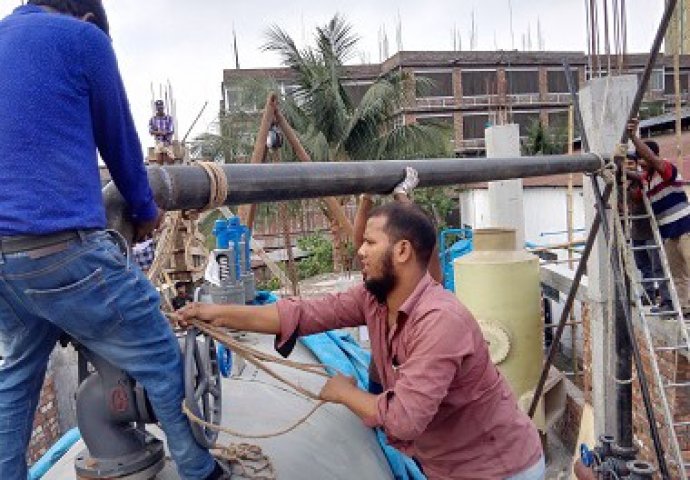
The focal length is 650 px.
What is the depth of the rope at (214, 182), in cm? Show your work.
Opposite edges: (209, 161), (218, 208)
Real span ~ 13.9 cm
Span in the image = sqrt((218 - 209)**2 + (208 - 161)**2) = 48 px
Distance from the camera = focal length * real span / span in the image = 650 * 13.9 / 48 = 188.2 cm
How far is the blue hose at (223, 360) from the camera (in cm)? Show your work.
Opposite edges: (222, 344), (228, 377)
Real span ~ 15.7 cm
Span in the image = sqrt((228 - 222)**2 + (377 - 344)**2) = 34 px
Distance from the camera = focal length * real span / span in the image = 650 * 15.7 / 34 = 300.1 cm
